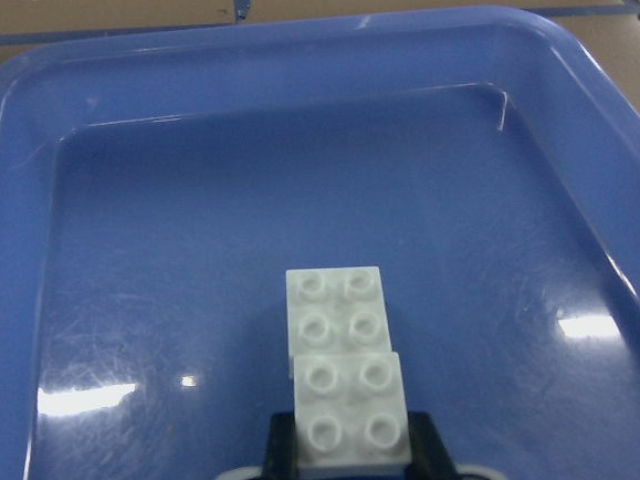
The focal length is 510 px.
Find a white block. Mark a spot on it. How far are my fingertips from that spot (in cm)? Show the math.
Where the fingertips would meet: at (351, 448), depth ≈ 16.0 cm
White block: at (348, 397), depth ≈ 14.4 cm
Ahead = object depth - fingertip depth = 14.4 - 16.0 = -1.6 cm
Right of the fingertips ≈ -0.2 cm
Down from the fingertips ≈ -2.0 cm
Straight-line distance = √(ahead² + right² + down²) = √((-1.6)² + (-0.2)² + (-2.0)²) = 2.6 cm
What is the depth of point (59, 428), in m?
0.160
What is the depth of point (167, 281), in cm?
19.1
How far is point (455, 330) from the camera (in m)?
0.182
